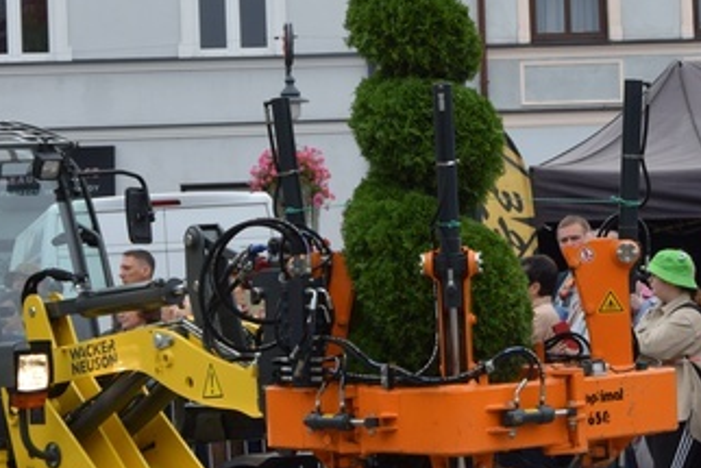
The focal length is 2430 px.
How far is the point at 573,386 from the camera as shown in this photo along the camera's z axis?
27.9 ft

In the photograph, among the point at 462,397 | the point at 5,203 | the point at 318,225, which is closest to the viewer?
the point at 462,397

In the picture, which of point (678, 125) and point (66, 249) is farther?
point (678, 125)

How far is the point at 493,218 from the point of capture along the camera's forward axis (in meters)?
17.1

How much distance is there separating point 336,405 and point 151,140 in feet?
74.3

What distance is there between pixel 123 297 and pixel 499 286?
1585 millimetres

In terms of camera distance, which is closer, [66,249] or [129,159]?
[66,249]

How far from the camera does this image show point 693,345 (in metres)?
13.4

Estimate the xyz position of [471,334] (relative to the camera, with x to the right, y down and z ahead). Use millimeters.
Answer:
(427, 354, 8598)

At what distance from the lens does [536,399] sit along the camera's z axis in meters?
8.41

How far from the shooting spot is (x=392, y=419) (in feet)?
27.6

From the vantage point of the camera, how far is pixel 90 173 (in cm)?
1083

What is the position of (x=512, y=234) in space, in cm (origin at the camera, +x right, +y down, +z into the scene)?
(114, 0, 1709)

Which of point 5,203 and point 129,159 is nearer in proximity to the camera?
point 5,203

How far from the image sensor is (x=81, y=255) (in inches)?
423

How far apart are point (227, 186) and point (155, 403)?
21.3 meters

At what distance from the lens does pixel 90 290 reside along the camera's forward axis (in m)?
10.0

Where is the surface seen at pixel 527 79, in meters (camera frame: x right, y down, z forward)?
(2.28, -1.98, 31.09)

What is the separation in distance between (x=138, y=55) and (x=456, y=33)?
2220 centimetres

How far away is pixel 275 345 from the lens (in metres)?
8.78

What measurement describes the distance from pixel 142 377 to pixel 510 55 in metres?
21.9

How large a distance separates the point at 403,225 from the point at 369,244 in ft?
0.48

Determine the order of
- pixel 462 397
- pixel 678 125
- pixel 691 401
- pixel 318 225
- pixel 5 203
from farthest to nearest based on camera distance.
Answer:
pixel 318 225
pixel 678 125
pixel 691 401
pixel 5 203
pixel 462 397
